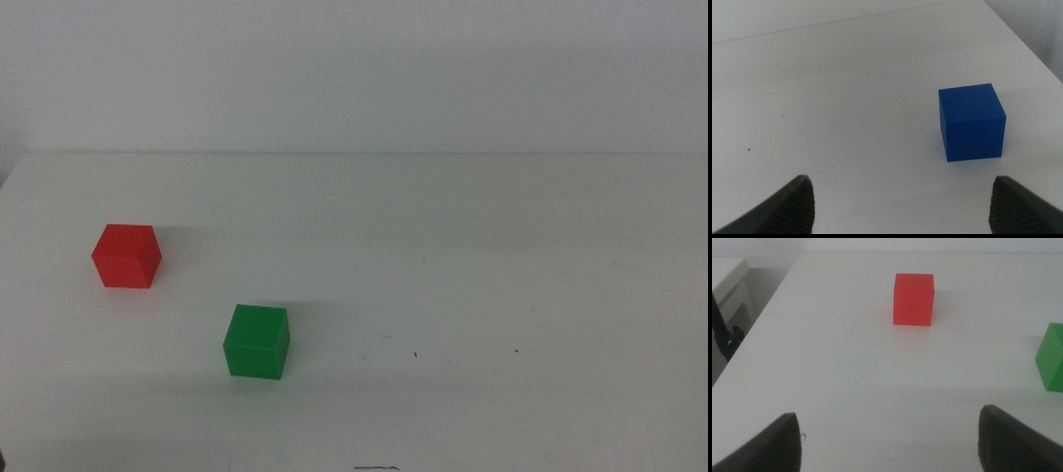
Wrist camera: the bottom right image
> Hey, how wide's the red cube @ [914, 300]? [cm] Number only.
5
